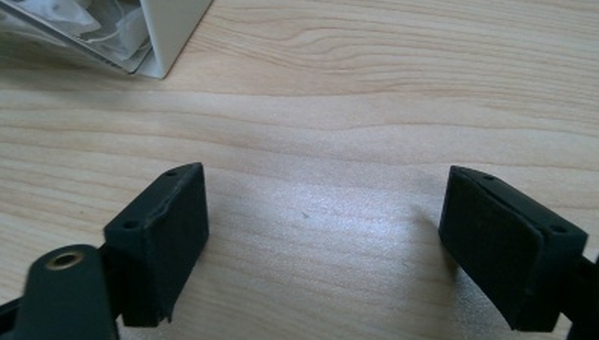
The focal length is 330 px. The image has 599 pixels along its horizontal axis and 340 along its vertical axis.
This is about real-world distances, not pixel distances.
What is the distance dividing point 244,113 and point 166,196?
2.40 inches

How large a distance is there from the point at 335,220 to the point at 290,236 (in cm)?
1.5

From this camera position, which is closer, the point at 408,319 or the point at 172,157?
the point at 408,319

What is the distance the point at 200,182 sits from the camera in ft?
0.29

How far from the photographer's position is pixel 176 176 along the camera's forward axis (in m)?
0.08

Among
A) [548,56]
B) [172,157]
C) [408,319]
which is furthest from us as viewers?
[548,56]

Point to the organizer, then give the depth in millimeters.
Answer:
(164, 26), 123 millimeters

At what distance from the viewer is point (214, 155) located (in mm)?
116

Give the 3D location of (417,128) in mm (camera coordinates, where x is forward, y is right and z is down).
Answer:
(122, 44, -15)

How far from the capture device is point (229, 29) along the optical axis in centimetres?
14.6

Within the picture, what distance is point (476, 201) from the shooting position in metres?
0.08

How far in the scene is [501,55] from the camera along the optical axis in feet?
0.46

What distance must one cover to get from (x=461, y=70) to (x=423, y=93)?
0.86 inches

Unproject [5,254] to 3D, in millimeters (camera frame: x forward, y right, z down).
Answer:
(99, -90, 26)

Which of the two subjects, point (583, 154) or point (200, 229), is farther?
point (583, 154)

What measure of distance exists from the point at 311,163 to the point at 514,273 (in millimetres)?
67

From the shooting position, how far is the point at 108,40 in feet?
0.37

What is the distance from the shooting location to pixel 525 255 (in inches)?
2.52
